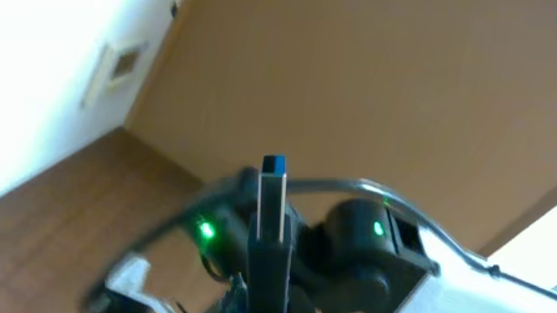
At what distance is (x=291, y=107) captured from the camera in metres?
0.87

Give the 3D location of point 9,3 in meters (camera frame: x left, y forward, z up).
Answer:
(0.272, 0.405, 0.155)

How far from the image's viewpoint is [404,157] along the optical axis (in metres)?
0.86

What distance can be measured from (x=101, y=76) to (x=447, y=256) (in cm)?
62.9

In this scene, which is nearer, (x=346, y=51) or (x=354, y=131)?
(x=346, y=51)

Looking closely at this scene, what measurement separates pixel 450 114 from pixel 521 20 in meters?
0.20

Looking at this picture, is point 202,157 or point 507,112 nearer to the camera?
point 507,112

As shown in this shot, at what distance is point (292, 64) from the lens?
32.98 inches

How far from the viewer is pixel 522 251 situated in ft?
3.09

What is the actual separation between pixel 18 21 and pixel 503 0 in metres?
0.75

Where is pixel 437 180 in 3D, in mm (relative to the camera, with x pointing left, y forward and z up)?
(-337, 860, -51)

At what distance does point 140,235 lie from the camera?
2.400ft

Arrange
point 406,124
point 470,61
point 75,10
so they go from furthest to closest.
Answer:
1. point 406,124
2. point 470,61
3. point 75,10

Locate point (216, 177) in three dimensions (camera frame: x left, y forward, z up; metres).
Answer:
(0.147, 0.967, -0.051)

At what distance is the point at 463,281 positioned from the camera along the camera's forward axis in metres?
0.28

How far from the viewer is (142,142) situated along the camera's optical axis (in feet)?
3.15

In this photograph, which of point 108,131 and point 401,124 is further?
point 108,131

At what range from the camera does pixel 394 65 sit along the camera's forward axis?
797 mm

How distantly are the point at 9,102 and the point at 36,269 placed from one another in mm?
239

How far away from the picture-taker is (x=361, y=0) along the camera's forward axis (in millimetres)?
770

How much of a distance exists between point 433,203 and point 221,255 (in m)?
0.70

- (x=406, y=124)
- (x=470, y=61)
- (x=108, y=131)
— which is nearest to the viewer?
(x=470, y=61)

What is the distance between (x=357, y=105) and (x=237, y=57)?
0.27 meters
